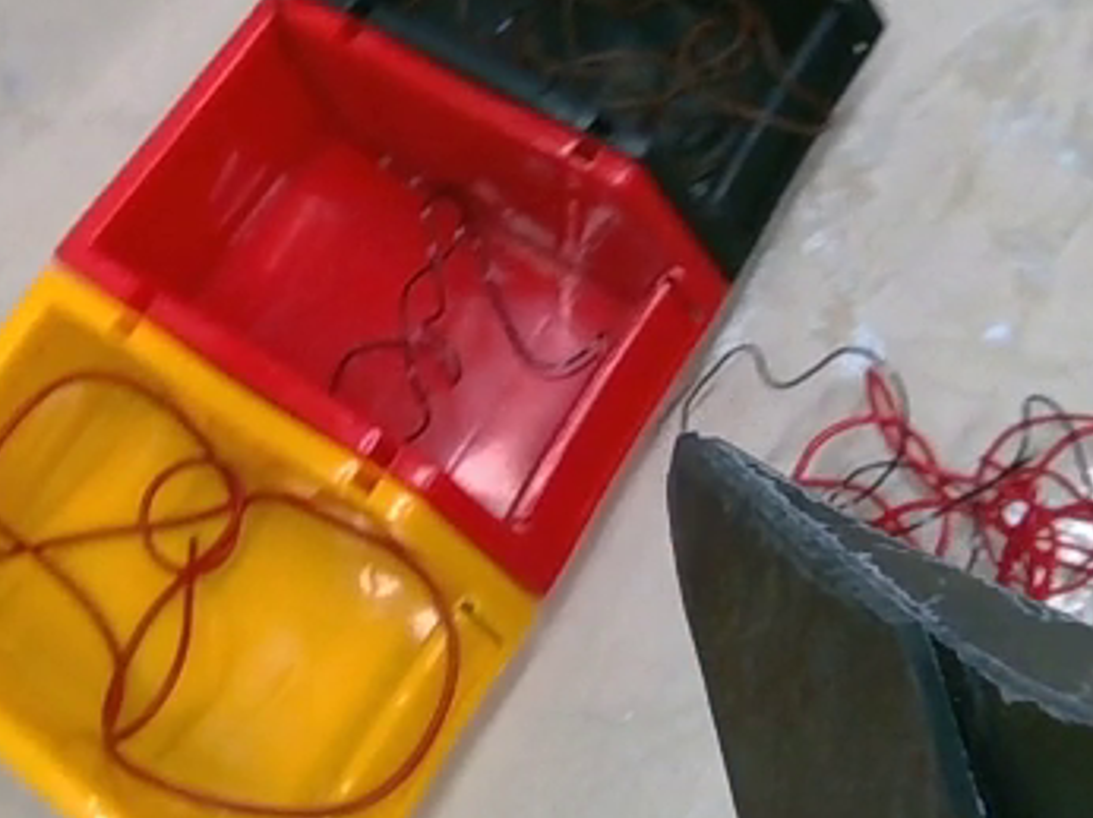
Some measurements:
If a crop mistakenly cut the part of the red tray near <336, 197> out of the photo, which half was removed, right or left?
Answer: left
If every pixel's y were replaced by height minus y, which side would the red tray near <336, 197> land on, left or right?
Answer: left
